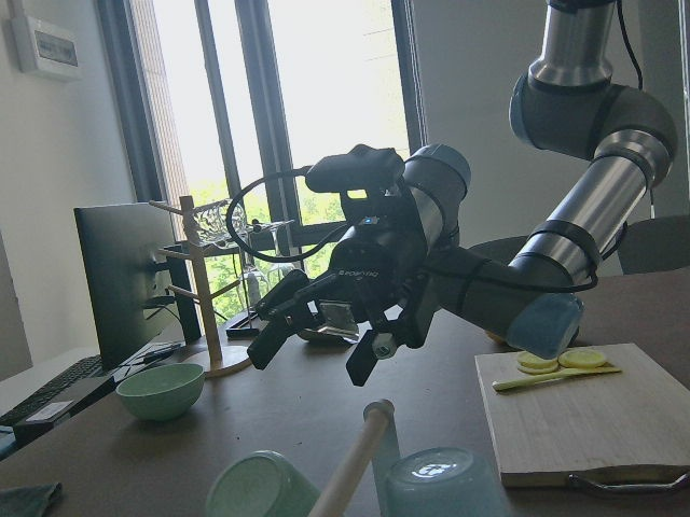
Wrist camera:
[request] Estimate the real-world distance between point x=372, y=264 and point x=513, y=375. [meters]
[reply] Roughly 0.386 m.
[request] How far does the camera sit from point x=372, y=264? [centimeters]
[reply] 43.3 cm, roughly.
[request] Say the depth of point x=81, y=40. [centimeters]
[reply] Depth: 273.3 cm.
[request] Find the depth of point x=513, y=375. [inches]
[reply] About 28.0 in.
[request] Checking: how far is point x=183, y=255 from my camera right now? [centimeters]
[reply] It's roughly 97.2 cm from the lens.
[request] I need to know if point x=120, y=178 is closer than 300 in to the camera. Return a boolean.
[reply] True
